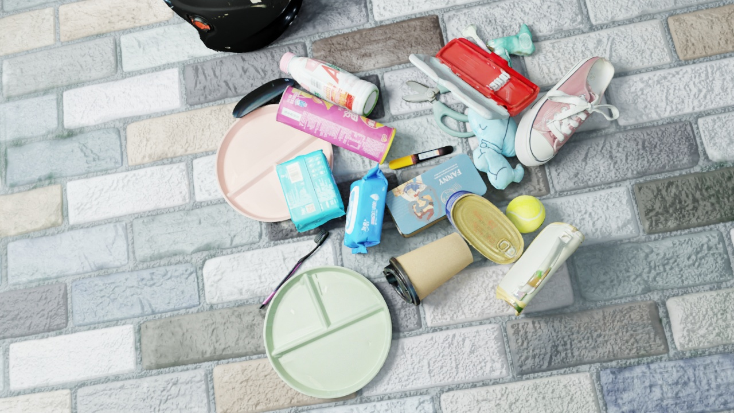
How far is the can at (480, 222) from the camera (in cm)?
88.4
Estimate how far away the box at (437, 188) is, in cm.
93.8
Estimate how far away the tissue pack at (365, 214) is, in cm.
92.9
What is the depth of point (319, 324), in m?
0.922
